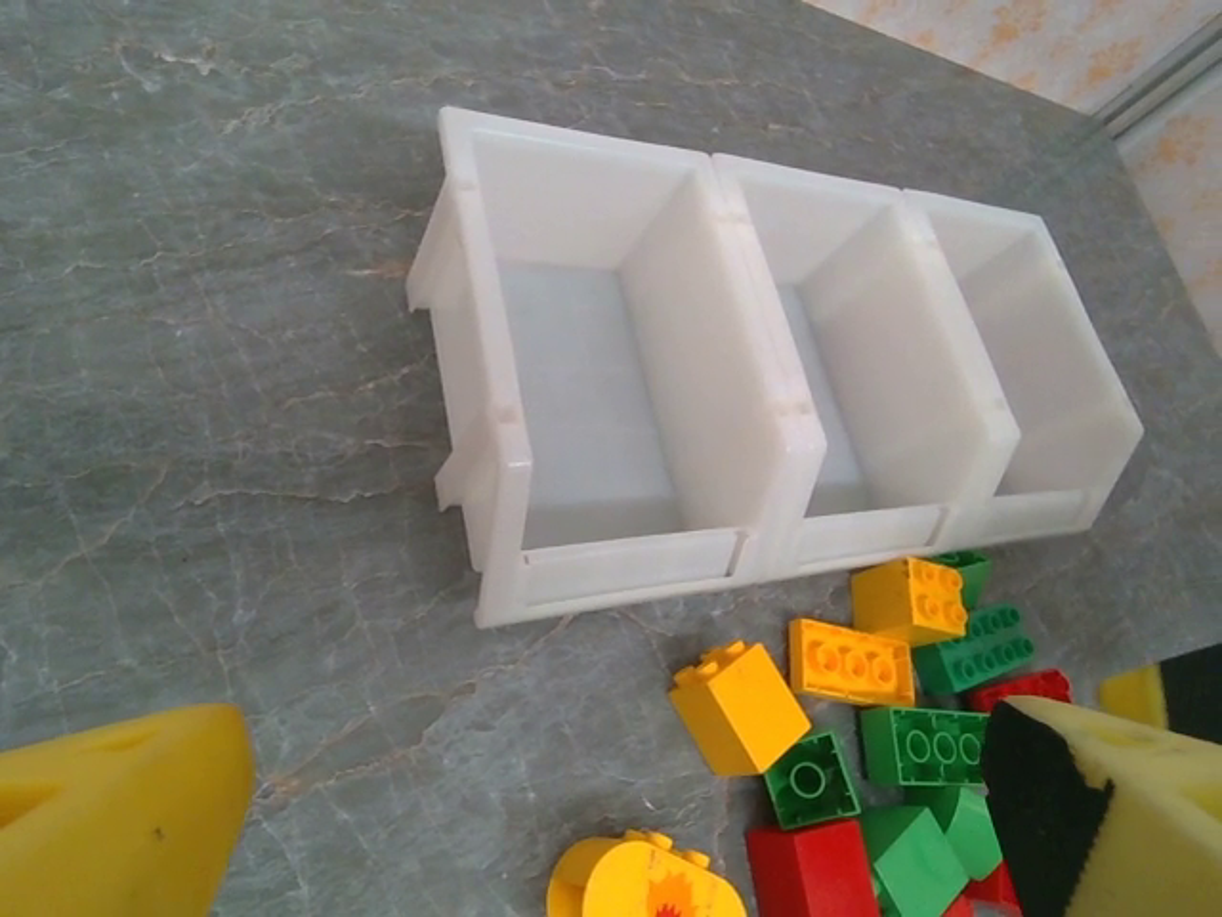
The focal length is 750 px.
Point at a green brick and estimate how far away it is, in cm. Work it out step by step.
Location: (812, 791)
Edges: (769, 795), (847, 769)
Span in pixels = sqrt((847 - 769)**2 + (795 - 769)**2) = 82 px
Physical span ~ 3.3 cm
Distance = focal length * physical span / span in pixels = 750 * 3.3 / 82 = 30.2 cm
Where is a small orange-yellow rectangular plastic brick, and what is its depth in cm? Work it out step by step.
Location: (739, 711)
Edges: (705, 654), (771, 763)
Span in pixels = sqrt((771 - 705)**2 + (763 - 654)**2) = 127 px
Physical span ~ 4.6 cm
Distance = focal length * physical span / span in pixels = 750 * 4.6 / 127 = 27.2 cm
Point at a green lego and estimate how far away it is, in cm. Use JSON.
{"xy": [995, 648], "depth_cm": 36.8}
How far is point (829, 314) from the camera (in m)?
0.415
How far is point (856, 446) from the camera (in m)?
0.408
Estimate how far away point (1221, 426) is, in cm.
61.1
